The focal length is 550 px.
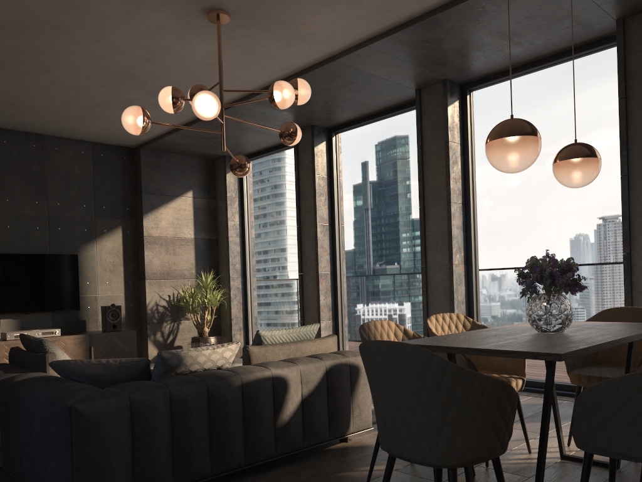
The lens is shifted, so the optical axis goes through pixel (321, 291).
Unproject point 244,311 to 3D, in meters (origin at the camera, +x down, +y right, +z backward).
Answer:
(0.30, -1.16, -8.34)

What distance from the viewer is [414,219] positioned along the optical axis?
20.0ft

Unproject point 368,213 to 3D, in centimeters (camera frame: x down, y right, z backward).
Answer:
(-92, 57, -656)

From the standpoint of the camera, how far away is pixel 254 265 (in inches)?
324

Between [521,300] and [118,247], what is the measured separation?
5.26m

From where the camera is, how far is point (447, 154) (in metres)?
5.41

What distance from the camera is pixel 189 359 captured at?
2.97 metres

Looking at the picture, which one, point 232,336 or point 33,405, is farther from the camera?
point 232,336

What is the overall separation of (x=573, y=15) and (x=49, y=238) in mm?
6160

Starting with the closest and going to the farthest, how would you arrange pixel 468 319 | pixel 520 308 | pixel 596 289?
pixel 468 319 < pixel 596 289 < pixel 520 308

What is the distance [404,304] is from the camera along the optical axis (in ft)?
20.4

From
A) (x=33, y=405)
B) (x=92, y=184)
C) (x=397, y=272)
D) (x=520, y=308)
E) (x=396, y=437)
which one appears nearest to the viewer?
(x=396, y=437)

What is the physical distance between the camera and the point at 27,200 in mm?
6785

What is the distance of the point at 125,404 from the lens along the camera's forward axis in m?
2.53

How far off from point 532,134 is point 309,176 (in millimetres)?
4714

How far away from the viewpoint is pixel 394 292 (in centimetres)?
632

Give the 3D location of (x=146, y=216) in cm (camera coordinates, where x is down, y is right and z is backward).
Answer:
(-103, -241, -764)

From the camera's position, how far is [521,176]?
518 cm

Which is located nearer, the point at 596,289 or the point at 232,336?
the point at 596,289

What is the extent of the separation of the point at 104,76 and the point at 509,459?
4.71 m

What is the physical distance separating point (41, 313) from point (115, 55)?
3.59 meters

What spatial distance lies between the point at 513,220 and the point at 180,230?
187 inches

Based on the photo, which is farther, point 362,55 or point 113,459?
point 362,55
